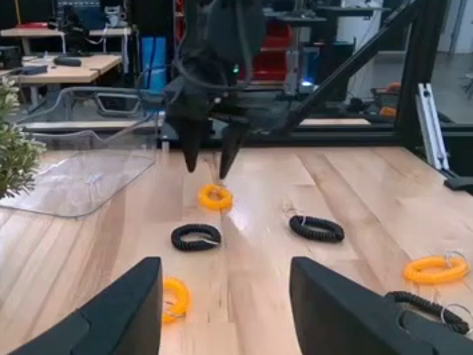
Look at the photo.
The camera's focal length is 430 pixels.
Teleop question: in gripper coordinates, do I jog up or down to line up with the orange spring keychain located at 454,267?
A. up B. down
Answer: B. down
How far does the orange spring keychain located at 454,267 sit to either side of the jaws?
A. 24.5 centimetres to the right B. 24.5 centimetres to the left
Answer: A. 24.5 centimetres to the right
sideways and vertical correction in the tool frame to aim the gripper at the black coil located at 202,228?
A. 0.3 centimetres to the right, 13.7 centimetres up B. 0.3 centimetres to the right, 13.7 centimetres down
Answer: B. 0.3 centimetres to the right, 13.7 centimetres down
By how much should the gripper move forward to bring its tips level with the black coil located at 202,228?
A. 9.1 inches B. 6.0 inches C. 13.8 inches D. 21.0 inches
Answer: C. 13.8 inches
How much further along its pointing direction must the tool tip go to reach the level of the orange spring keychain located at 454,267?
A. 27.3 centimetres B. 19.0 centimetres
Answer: A. 27.3 centimetres
